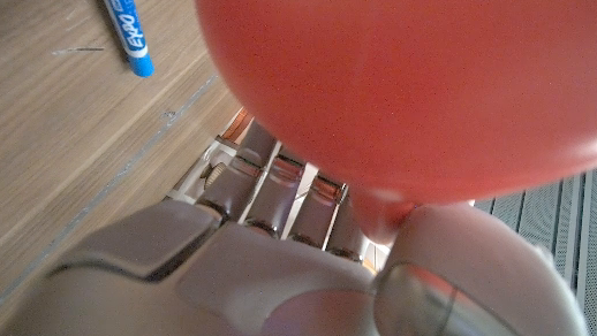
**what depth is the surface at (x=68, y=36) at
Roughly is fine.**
Looks like 19 centimeters.

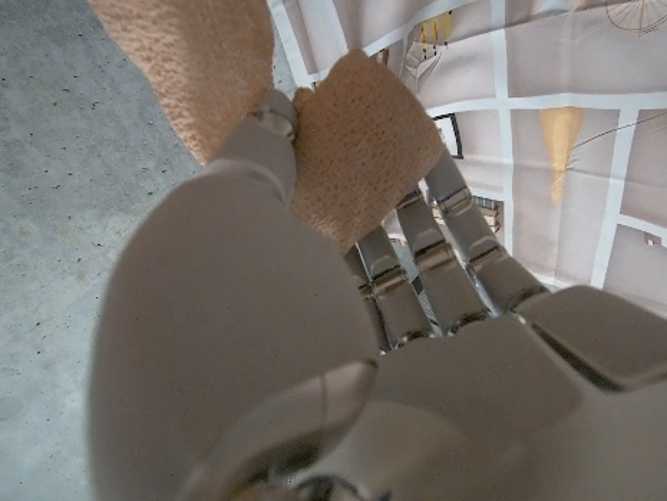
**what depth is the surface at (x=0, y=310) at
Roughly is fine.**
Looks like 67 centimeters.

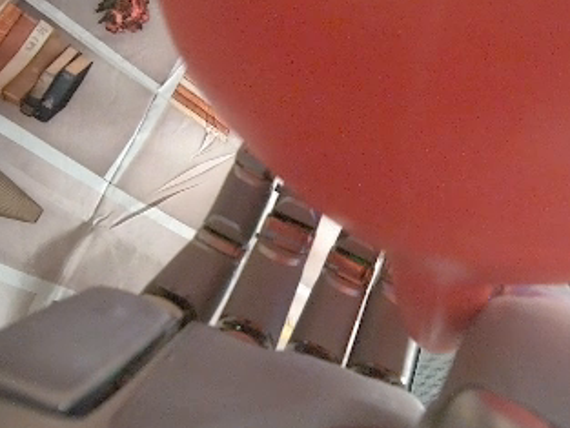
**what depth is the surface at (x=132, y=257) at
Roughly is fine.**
Looks like 62 centimeters.

